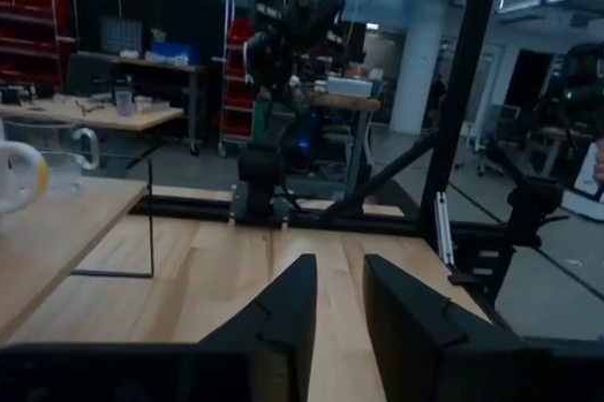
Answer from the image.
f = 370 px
Relative to the jaws, the side-to-side position of the white handle seen at x=8, y=149 is 26 cm to the left.
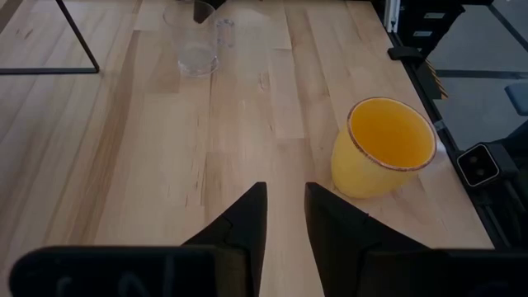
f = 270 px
Relative to the jaws, the side-to-side position of the cup seen at x=385, y=141 is 13 cm to the right.
